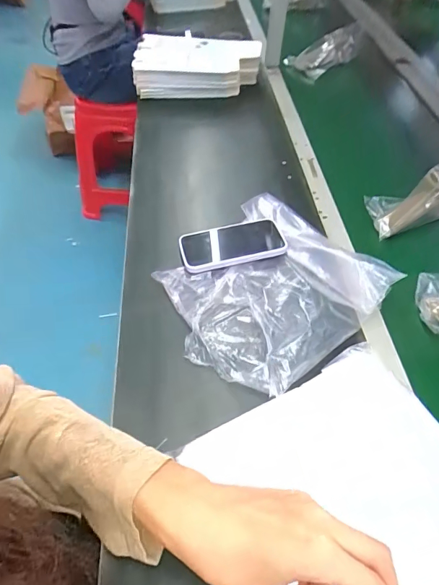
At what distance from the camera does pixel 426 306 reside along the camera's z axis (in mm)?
513

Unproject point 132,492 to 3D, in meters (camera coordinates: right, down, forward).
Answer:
(-0.058, 0.134, 0.271)

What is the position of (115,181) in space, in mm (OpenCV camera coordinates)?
(-428, -455, 1663)

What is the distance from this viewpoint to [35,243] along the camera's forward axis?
1.64 m

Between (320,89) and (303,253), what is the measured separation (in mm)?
645

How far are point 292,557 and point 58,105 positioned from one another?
192.1 cm

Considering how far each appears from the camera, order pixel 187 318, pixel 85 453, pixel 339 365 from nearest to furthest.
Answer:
1. pixel 85 453
2. pixel 339 365
3. pixel 187 318

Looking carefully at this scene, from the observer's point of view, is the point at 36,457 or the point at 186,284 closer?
the point at 36,457

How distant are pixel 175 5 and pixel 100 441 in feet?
4.20

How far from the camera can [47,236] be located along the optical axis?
1.66m

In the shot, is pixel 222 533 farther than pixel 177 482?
No

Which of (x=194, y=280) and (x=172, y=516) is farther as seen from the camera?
(x=194, y=280)

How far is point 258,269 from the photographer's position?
1.876 ft

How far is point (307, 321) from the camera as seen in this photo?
0.48 meters

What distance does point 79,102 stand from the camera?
1344 mm

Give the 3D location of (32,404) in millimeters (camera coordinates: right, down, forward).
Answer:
(-155, 93, 336)

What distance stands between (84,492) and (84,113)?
136.8 cm

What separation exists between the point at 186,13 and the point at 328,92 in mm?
503

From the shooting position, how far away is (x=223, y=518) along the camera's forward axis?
25.0 centimetres

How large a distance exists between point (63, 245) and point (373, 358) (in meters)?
1.46

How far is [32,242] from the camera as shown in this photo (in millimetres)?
1641

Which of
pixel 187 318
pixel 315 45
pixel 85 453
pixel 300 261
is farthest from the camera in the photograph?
pixel 315 45

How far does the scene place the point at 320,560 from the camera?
0.761 feet
